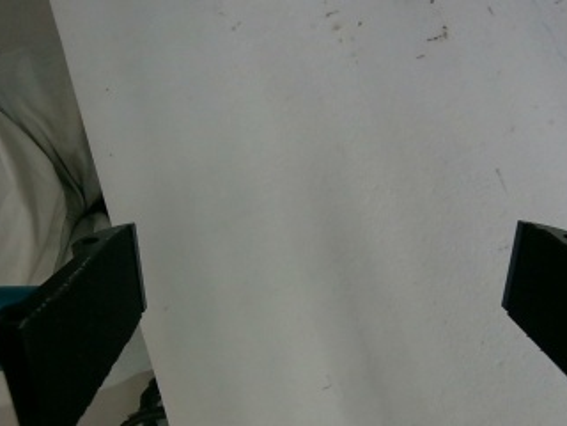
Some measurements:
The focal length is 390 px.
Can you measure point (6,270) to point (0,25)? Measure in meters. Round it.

1.14 meters

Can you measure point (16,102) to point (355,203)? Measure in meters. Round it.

0.37 meters

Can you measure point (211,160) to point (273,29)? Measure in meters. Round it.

0.10 meters

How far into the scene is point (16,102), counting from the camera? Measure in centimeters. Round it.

39 centimeters

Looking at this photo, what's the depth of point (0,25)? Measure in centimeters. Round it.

112 centimeters

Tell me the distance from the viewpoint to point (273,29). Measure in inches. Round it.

10 inches

